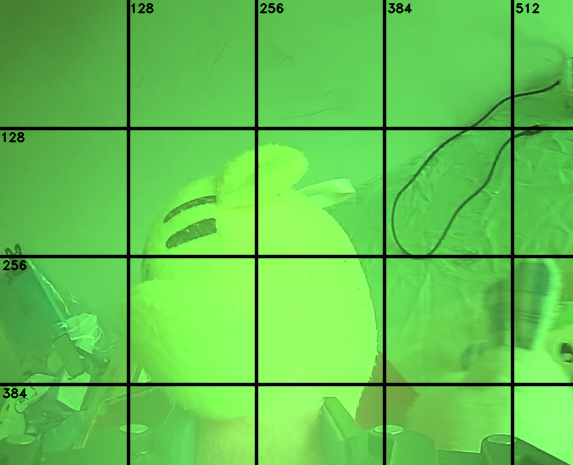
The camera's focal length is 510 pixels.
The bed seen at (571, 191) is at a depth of 43.5 centimeters.
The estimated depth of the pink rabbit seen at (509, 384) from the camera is 21.7 centimeters.
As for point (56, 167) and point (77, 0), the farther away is point (56, 167).
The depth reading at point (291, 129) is 71.6 centimeters.
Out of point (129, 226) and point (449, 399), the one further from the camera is point (129, 226).
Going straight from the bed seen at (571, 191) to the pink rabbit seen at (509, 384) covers 29.7 centimeters.
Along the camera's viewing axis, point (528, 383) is 21.4 centimeters out.
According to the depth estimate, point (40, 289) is 97.5 centimeters from the camera.
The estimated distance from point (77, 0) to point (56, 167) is 31.5 centimeters.
